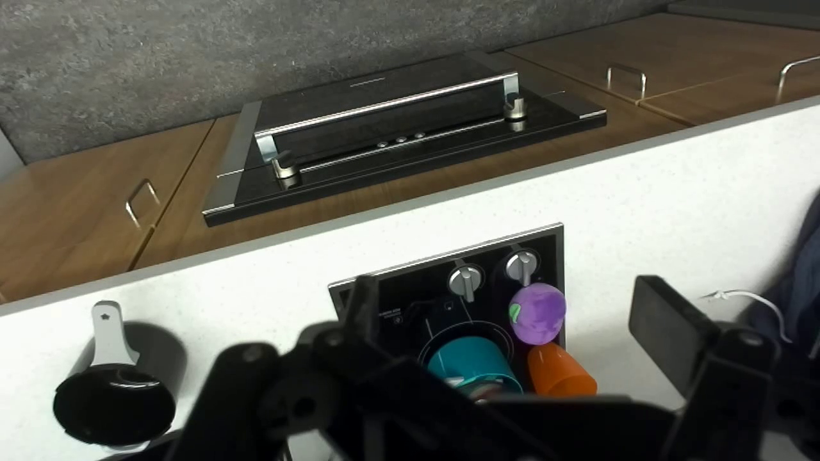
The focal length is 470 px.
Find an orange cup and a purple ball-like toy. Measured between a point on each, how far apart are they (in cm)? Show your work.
Orange cup: at (562, 380), depth ≈ 59.8 cm
Purple ball-like toy: at (536, 303), depth ≈ 56.5 cm
Difference in the image plane ≈ 11.1 cm
Depth difference = 59.8 - 56.5 = 3.3 cm
Distance = sqrt(difference in the image plane^2 + depth difference^2) = sqrt(11.1^2 + 3.3^2) = 11.6 cm
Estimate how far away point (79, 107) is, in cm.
122.3
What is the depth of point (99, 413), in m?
0.485
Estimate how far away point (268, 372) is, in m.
0.103
